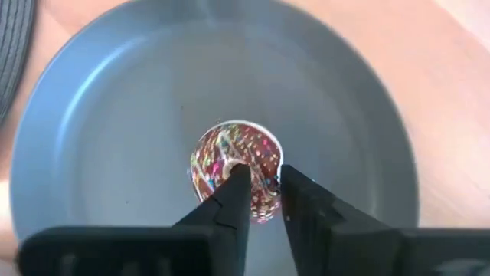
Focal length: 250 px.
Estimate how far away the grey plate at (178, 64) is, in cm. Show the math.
Physical span ≈ 17.9 cm
Opposite edges: (21, 122), (393, 108)
Span in the image = √((393 − 21)² + (122 − 108)²) = 372 px
Distance = focal length × physical span ÷ span in the image = 250 × 17.9 ÷ 372 = 12.0 cm
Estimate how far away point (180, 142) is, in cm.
13.6
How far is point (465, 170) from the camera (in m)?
0.120
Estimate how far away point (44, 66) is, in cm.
14.6
